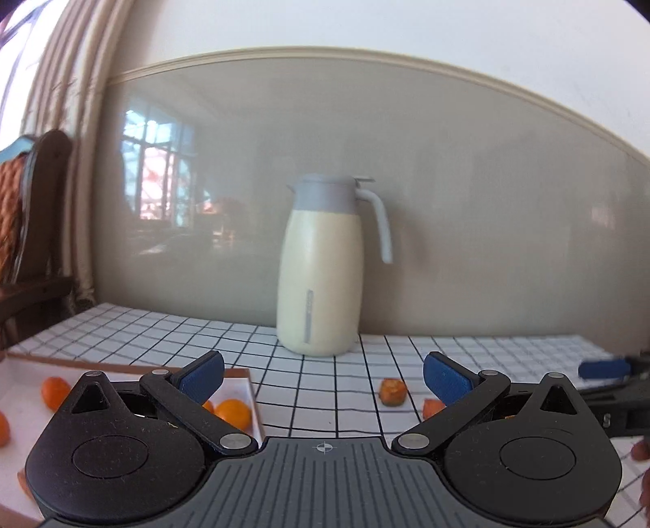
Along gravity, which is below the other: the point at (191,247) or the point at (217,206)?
The point at (191,247)
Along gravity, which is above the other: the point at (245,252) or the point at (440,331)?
The point at (245,252)
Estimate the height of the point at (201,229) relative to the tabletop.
Around 17.2 cm
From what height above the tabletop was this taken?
Around 21.9 cm
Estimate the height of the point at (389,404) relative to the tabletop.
Around 0.0 cm
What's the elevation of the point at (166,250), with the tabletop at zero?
Around 12.6 cm
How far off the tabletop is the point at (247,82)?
Around 49.3 cm
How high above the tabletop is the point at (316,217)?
Around 21.1 cm
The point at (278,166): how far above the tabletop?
Around 30.4 cm
